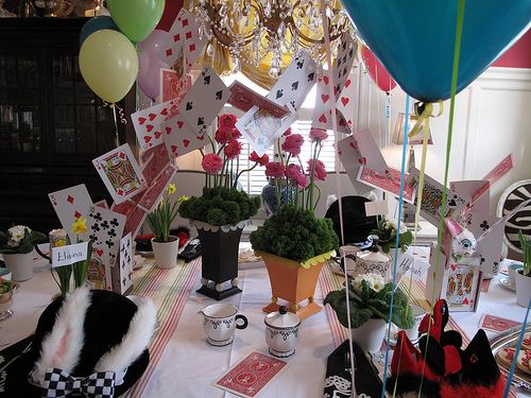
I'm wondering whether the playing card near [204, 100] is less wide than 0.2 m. Yes.
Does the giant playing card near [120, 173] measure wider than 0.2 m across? No.
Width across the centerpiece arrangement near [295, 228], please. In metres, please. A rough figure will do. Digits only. 0.2
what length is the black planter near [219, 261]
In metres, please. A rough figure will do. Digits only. 0.2
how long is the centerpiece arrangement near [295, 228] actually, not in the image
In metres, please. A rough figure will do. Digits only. 0.5
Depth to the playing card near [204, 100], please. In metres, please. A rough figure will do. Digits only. 1.6
